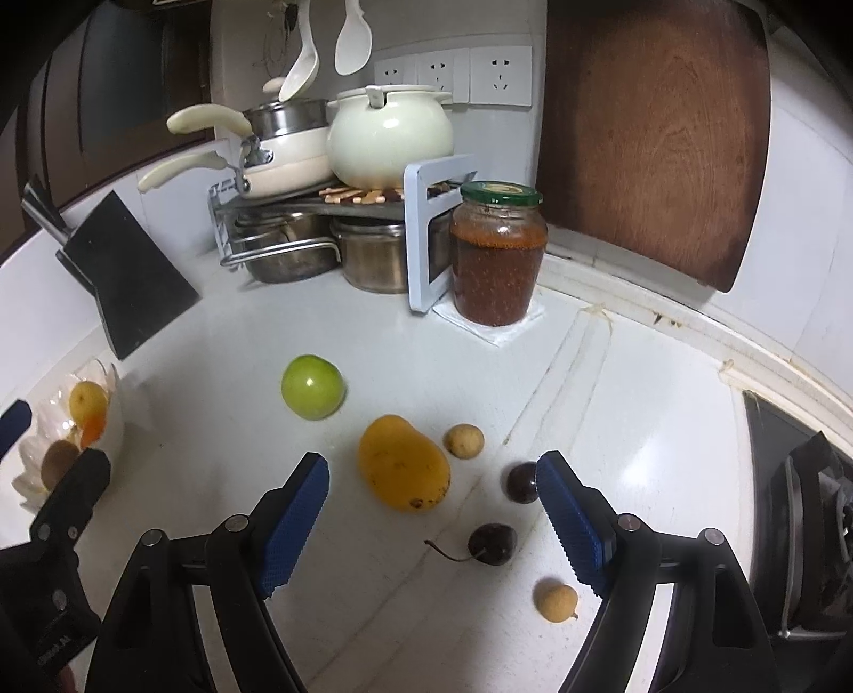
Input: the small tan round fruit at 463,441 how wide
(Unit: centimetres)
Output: The small tan round fruit at 463,441 measures 2.6 centimetres across.
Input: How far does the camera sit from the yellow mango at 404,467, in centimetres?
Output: From the viewpoint of this photo, the yellow mango at 404,467 is 18.4 centimetres away.
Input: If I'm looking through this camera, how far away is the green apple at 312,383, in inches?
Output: The range from the camera to the green apple at 312,383 is 9.3 inches.
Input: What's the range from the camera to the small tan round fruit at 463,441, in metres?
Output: The small tan round fruit at 463,441 appears at a camera distance of 0.222 metres.
